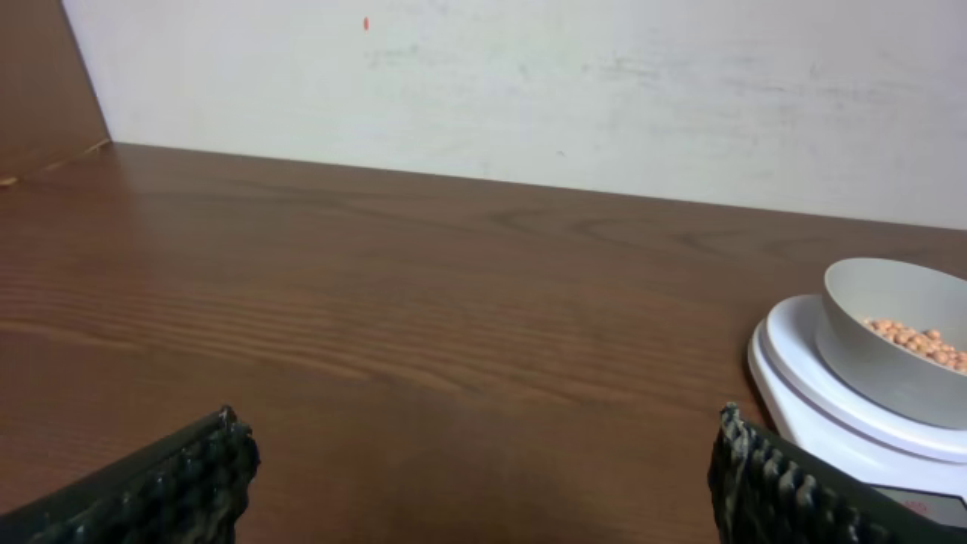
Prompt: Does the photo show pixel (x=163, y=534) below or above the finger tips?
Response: below

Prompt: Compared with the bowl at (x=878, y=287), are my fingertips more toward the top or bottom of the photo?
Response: bottom

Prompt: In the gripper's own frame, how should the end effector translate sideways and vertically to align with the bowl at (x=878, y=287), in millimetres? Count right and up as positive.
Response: (264, -81)

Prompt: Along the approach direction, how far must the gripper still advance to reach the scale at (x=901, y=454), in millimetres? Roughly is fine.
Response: 126

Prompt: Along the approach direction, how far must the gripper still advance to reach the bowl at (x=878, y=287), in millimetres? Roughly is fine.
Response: 219

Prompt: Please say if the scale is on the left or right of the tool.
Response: right

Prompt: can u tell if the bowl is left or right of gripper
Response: right

